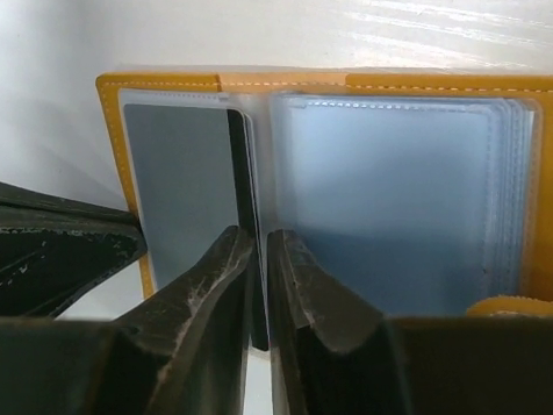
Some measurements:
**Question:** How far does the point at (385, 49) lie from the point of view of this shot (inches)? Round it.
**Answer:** 5 inches

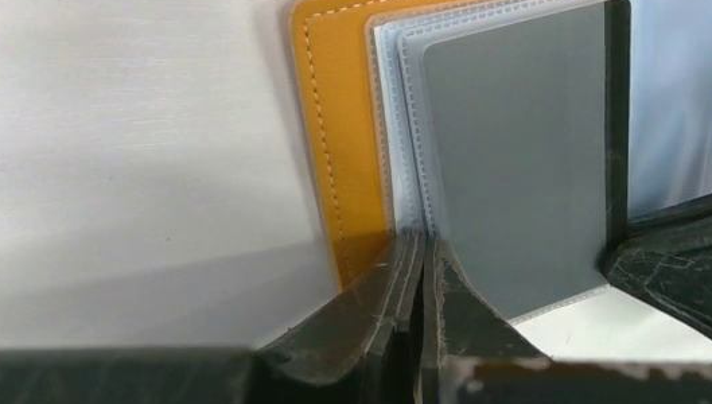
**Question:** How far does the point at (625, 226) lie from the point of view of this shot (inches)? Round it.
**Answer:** 7 inches

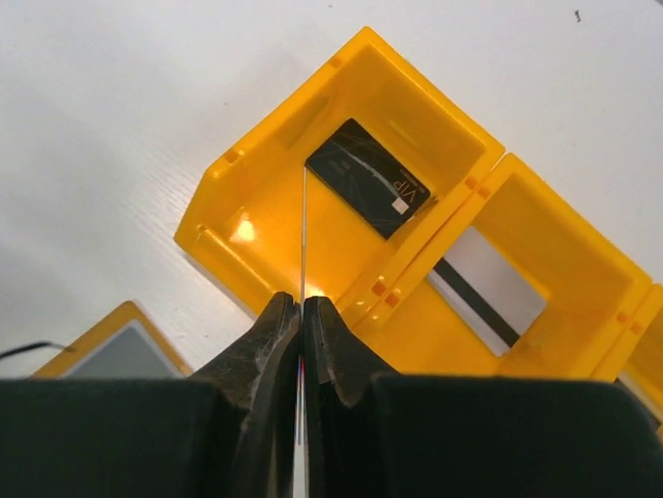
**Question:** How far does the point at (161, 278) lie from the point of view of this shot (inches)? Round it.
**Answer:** 12 inches

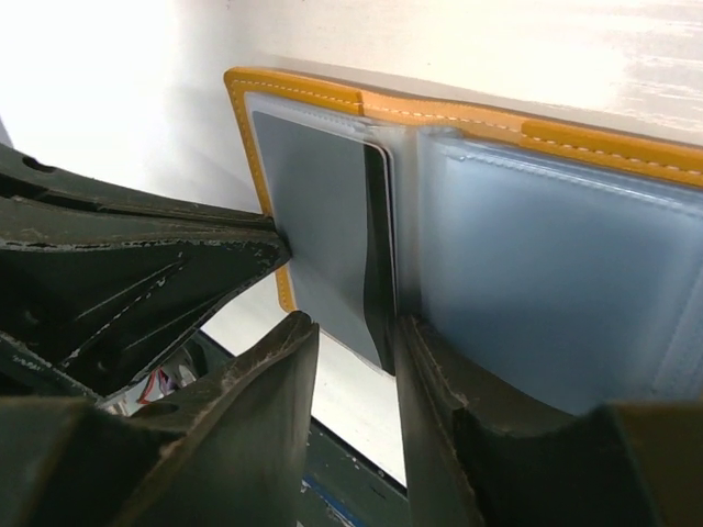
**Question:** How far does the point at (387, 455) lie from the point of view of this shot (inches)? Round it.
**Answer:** 8 inches

